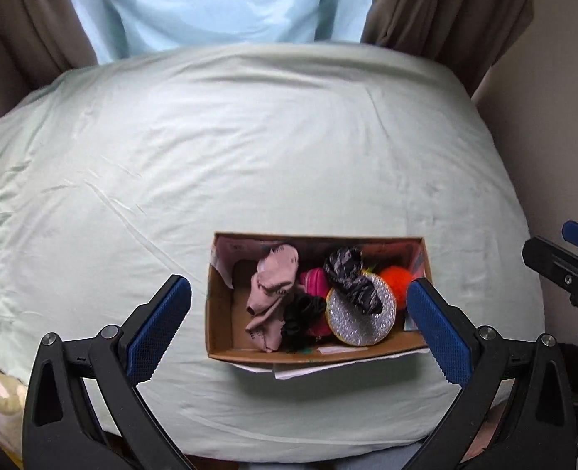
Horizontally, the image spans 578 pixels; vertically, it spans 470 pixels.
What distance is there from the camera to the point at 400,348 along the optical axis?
28.7 cm

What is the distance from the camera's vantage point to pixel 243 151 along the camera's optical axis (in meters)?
0.500

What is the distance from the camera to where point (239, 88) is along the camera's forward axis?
1.854ft

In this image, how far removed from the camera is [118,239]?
1.352 ft

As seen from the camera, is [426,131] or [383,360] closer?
[383,360]

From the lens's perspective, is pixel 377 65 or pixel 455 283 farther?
pixel 377 65

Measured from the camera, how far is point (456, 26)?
1.711 feet

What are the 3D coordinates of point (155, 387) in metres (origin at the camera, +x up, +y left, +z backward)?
(-0.255, 0.219, -0.325)

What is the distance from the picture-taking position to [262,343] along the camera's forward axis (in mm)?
333

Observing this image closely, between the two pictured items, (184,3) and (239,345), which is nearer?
(239,345)

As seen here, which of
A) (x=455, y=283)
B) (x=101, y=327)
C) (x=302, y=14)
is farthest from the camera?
(x=302, y=14)

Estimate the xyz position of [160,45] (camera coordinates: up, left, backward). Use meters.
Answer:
(0.744, 0.538, -0.726)

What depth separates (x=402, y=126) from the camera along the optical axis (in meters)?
0.561

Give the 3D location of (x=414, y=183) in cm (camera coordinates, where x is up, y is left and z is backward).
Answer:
(10.8, -26.9, -49.8)

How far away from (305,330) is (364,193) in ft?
0.942

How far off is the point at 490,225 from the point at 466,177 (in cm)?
13.6

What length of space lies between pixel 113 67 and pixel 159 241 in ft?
2.471

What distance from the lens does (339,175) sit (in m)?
0.493

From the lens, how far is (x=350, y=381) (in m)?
0.352

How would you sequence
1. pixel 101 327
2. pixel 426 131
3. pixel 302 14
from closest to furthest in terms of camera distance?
pixel 101 327, pixel 426 131, pixel 302 14

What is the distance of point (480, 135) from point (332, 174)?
0.538 meters

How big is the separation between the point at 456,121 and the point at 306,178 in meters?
0.526

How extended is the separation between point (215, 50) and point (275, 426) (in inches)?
36.14
